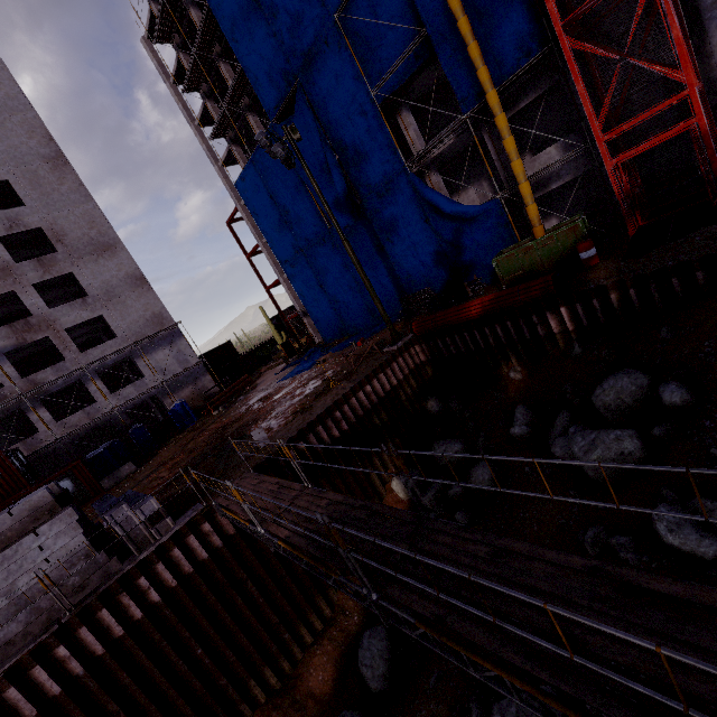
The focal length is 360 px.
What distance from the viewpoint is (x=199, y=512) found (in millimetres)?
11125

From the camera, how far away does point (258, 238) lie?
117 ft

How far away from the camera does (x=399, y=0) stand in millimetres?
16641

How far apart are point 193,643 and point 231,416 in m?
15.6

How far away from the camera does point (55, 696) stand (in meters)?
8.66

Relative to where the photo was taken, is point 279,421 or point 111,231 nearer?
point 279,421

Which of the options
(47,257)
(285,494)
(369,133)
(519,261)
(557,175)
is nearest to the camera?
(285,494)

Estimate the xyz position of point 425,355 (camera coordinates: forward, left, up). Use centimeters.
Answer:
(1789, -333, 14)

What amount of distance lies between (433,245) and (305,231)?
1141 cm

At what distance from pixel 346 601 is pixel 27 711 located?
870cm

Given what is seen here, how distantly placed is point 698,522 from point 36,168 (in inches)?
1724

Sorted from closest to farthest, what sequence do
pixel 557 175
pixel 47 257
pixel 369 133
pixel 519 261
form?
pixel 519 261, pixel 557 175, pixel 369 133, pixel 47 257

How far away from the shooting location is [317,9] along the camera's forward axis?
18.8 metres

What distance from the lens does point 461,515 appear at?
1279 cm

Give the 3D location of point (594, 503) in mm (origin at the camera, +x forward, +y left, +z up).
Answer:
(3559, -2341, -1440)

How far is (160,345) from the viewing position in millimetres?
32656

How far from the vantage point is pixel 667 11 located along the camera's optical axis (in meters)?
10.8

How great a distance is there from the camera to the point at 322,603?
13.0 meters

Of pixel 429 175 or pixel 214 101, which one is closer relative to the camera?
pixel 429 175

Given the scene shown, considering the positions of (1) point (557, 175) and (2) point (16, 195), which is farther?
(2) point (16, 195)

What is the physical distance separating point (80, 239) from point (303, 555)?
3543cm

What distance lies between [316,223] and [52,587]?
24.2 metres

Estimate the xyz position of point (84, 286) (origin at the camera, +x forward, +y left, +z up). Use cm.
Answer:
(2997, 2290, 604)
